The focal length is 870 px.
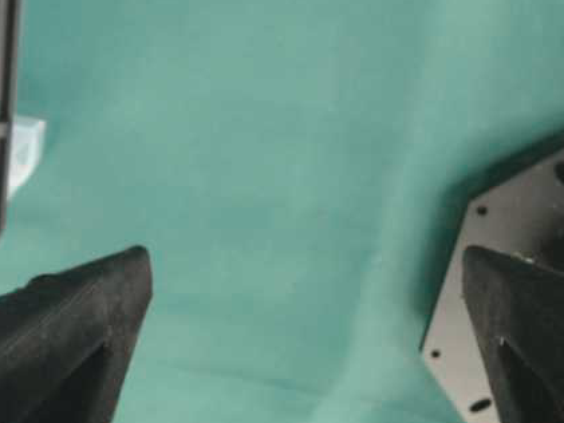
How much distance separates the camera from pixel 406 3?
380 millimetres

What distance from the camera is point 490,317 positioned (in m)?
0.143

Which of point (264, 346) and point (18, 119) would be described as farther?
point (264, 346)

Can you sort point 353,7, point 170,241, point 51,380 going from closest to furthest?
point 51,380 < point 353,7 < point 170,241

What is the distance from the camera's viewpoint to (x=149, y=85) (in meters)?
0.397

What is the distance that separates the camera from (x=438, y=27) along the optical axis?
0.383 meters

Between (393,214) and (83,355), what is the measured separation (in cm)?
30.1

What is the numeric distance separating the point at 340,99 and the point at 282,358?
140 millimetres

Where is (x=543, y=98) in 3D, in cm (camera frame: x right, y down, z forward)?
(11.8, -5.1, 39.2)

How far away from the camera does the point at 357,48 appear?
1.272 ft

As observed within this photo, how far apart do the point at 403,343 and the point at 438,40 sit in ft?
0.508

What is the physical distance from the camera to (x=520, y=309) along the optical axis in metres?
0.127

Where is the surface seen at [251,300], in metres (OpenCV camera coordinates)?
(-0.015, 0.045, 0.437)

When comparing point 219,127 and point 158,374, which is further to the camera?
point 158,374

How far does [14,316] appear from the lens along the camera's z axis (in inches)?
4.61

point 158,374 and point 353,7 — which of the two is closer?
point 353,7

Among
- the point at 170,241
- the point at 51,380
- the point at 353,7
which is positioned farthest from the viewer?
the point at 170,241

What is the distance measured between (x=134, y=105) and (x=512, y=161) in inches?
6.93

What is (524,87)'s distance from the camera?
1.283 ft

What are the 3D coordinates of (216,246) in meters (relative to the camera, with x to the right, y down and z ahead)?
(-0.032, 0.017, 0.426)

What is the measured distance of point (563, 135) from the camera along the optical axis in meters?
0.398

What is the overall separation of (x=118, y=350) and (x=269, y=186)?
272 mm
